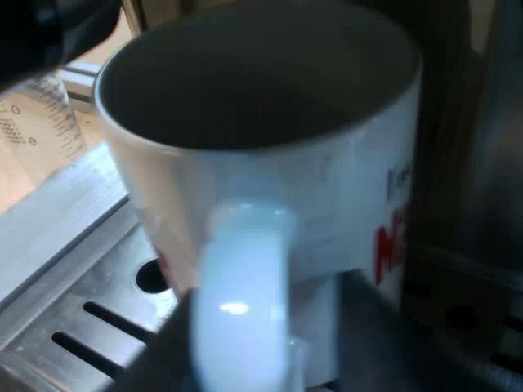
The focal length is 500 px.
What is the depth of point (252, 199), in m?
0.102
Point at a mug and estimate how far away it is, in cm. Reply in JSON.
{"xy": [270, 131], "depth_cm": 17.2}
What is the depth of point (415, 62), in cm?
11.9
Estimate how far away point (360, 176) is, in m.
0.108
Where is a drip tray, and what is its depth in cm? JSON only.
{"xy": [82, 289], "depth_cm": 20.2}
